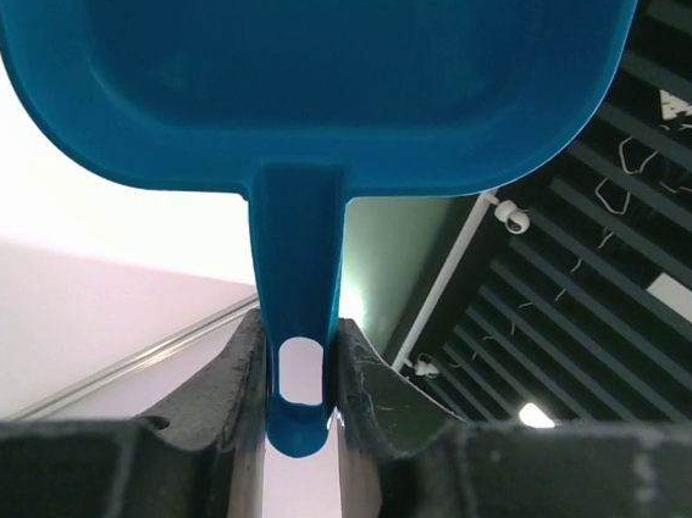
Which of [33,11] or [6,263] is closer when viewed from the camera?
[33,11]

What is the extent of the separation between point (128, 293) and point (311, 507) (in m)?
0.53

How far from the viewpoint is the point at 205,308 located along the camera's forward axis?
111.5cm

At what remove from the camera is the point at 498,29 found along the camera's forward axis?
11.3 centimetres

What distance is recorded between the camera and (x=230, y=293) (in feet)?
3.74

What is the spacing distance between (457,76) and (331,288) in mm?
54

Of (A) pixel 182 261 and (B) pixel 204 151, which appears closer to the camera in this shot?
(B) pixel 204 151

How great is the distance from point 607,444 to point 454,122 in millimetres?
97

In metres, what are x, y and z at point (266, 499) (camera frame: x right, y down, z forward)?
(-0.150, 0.451, 0.967)

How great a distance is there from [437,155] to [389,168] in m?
0.01

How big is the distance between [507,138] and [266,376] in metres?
0.08

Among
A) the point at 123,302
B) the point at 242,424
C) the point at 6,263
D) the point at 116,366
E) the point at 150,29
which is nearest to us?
the point at 242,424

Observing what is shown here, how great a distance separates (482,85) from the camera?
0.12 meters

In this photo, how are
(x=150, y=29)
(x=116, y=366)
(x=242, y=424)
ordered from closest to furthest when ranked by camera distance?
(x=242, y=424) < (x=150, y=29) < (x=116, y=366)

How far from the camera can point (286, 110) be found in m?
0.12

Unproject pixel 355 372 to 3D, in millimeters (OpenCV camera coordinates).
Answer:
(2, 21, 99)

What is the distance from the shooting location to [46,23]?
101 millimetres

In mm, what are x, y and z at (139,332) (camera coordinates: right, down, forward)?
(-411, 146, 1016)

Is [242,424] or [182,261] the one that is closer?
[242,424]

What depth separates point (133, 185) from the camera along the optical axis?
0.347ft

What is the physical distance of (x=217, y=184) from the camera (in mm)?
108

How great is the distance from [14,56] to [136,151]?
28 millimetres

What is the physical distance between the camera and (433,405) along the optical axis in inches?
3.35
